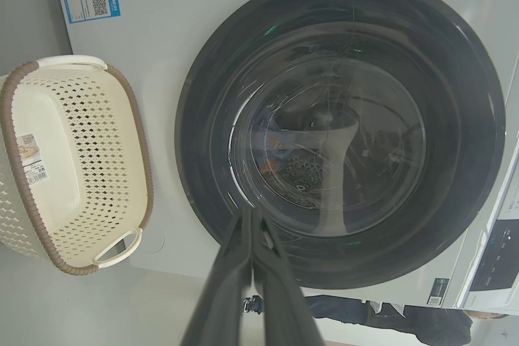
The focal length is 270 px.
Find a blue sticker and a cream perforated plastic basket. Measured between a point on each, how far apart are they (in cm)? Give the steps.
Blue sticker: at (91, 0), depth ≈ 38.1 cm
Cream perforated plastic basket: at (46, 123), depth ≈ 41.6 cm
Difference in the image plane ≈ 19.5 cm
Depth difference = 41.6 − 38.1 = 3.5 cm
Straight-line distance = √(difference in the image plane² + depth difference²) = √(19.5² + 3.5²) = 19.8 cm
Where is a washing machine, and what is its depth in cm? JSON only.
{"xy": [365, 101], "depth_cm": 38.3}
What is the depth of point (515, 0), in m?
0.252
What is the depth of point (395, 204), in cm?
39.5
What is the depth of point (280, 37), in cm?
33.8
